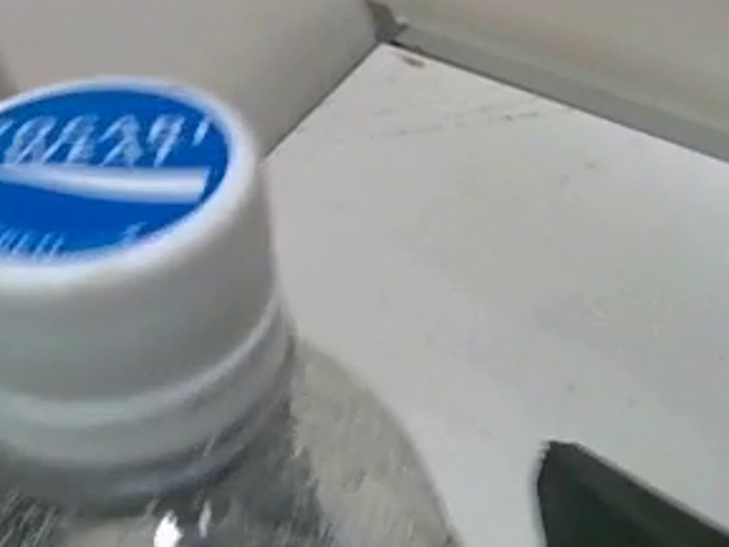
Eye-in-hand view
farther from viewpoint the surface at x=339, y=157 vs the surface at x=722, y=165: The surface at x=339, y=157.
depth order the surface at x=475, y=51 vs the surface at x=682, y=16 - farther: The surface at x=475, y=51.
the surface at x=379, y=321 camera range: 0.79 m.
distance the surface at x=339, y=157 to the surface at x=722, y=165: 0.34 m.
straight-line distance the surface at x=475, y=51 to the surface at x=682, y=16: 0.25 m.
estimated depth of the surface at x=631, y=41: 0.80 m.
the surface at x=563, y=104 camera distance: 0.87 m.
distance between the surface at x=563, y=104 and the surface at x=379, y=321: 0.25 m.
